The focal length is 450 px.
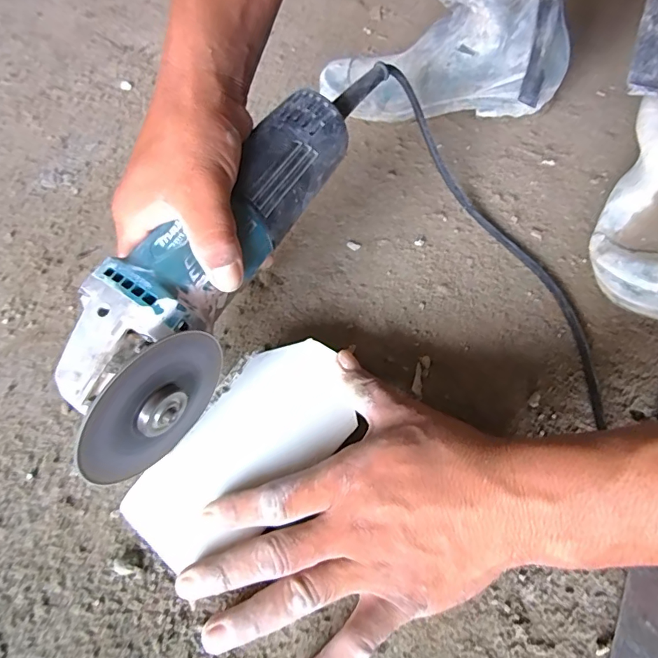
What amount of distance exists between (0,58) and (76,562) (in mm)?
737

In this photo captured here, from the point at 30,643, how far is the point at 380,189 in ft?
1.390

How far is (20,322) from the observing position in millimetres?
368

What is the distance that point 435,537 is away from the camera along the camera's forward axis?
217 mm

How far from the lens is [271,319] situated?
0.359 meters

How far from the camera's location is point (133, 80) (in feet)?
1.970

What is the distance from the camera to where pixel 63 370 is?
0.788 feet

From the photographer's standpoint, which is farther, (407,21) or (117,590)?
(407,21)

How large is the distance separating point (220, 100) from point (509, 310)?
25.5 centimetres

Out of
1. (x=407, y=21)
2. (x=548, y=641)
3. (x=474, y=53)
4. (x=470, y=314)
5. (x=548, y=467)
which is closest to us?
(x=548, y=467)

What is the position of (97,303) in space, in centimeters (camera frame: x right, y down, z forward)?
(-12.6, -1.4, 24.5)

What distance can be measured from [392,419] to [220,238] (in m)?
0.139

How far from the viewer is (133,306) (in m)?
0.240

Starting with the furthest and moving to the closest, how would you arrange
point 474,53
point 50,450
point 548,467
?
1. point 474,53
2. point 50,450
3. point 548,467

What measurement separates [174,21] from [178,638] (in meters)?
0.329

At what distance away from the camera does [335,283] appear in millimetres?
377

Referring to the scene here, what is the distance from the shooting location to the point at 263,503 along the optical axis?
24.1cm

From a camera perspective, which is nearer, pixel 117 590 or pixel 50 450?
pixel 117 590

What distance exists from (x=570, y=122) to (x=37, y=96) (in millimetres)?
660

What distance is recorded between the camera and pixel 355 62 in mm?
507

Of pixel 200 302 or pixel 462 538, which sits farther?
pixel 200 302

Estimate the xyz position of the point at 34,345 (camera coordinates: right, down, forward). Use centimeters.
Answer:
(-23.3, 1.3, 35.5)

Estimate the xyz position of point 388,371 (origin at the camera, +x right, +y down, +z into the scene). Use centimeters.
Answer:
(4.3, 3.0, 32.4)
